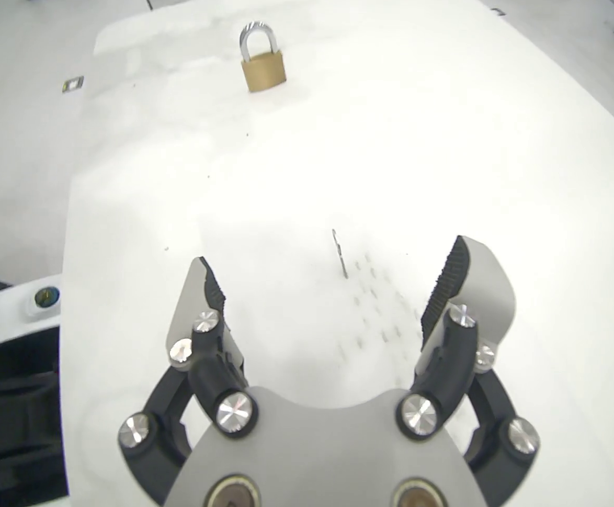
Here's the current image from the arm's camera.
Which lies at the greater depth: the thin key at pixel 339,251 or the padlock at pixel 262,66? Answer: the padlock
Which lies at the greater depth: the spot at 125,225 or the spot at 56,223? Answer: the spot at 56,223
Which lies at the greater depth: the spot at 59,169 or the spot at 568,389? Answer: the spot at 59,169
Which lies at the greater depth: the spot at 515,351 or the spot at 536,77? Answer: the spot at 536,77
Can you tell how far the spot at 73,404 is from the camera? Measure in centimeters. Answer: 16.7 centimeters
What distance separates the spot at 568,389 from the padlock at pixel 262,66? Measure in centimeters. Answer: 38.1 centimeters
